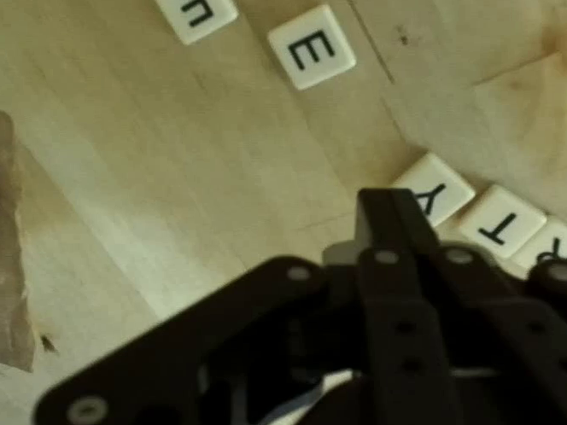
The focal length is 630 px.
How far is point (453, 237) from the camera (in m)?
0.20
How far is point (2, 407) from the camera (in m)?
0.30
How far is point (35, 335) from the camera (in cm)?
26.6
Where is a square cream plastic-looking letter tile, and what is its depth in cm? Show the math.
Position in the image: (501, 223)
Endpoints: (474, 204), (528, 239)
Apparent span = sqrt((528 - 474)**2 + (239 - 204)**2) = 64 px
Physical span ~ 1.9 cm
Depth = focal length * physical span / apparent span = 630 * 1.9 / 64 = 18.7 cm
